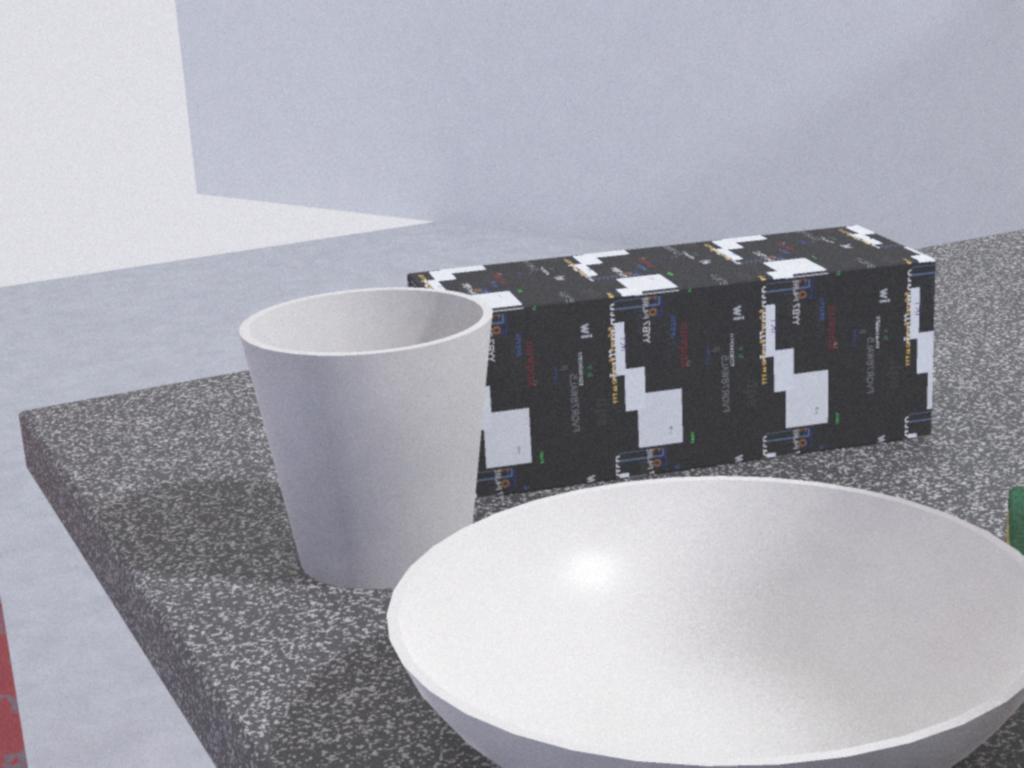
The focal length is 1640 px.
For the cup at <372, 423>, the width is 70 mm.
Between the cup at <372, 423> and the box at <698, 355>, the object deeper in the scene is the box.
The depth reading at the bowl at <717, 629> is 488 mm.
